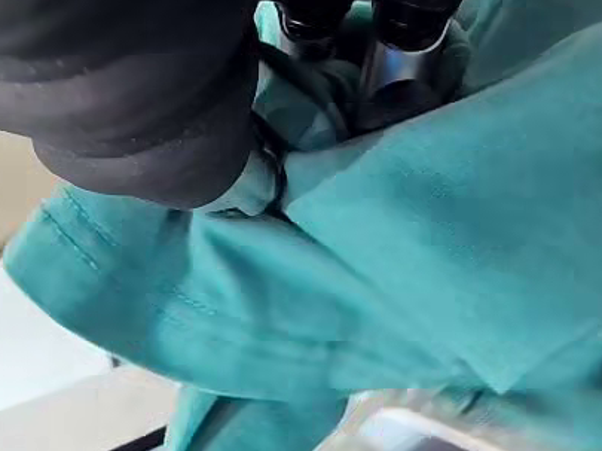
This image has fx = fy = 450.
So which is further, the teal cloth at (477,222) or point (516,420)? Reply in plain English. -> Point (516,420), I'd say.
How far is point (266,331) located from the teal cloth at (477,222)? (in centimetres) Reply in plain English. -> ~4.8 cm
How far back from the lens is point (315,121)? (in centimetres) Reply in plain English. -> About 10.2 cm.
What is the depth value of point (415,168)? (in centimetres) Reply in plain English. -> 8.2 cm, roughly.
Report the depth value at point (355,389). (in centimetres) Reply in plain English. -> Approximately 11.4 cm.
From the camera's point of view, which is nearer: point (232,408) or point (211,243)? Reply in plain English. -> Point (211,243), it seems.
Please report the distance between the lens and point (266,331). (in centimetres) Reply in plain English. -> It's about 10.1 cm away.
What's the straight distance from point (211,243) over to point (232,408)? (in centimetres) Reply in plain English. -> About 5.0 cm.
